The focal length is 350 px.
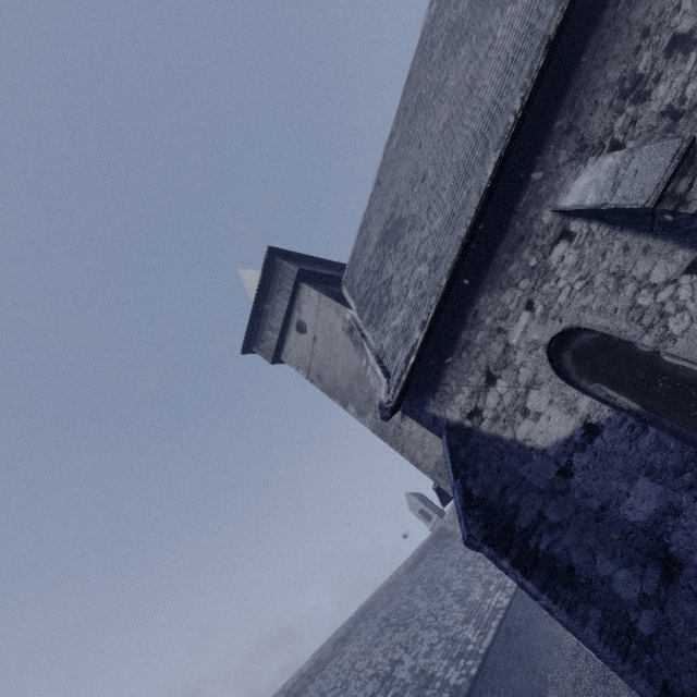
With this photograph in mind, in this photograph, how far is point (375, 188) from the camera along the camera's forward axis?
11773 millimetres

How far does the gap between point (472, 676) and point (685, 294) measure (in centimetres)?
1766

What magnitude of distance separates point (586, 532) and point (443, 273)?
423cm

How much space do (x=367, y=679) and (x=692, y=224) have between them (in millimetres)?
21277

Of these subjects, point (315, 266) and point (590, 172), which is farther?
point (315, 266)

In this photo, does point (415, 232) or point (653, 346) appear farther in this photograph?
point (415, 232)

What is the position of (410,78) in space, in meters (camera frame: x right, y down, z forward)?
(1.89, -8.28, 10.71)

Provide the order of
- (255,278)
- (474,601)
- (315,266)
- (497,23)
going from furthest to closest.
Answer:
(474,601) > (255,278) > (315,266) > (497,23)

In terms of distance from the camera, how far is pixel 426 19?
10438 millimetres

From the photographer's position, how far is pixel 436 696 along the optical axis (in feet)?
46.5

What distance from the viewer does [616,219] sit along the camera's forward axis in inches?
172

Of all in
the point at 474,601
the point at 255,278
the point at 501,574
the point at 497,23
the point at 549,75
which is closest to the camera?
the point at 549,75

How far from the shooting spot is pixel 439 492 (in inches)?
558

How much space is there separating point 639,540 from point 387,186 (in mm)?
9934

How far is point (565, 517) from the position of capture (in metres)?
5.02

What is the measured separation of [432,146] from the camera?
7.95 metres

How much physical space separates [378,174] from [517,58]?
6.59 metres

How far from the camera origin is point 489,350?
19.1ft

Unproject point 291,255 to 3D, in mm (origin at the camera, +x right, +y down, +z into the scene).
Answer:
(-2237, -3643, 13633)

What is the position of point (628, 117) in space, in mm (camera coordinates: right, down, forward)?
(3653, -3014, 4539)

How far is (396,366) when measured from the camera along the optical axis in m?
6.88

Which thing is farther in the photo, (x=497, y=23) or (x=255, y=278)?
(x=255, y=278)

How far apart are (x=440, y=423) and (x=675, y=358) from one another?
3.45 meters
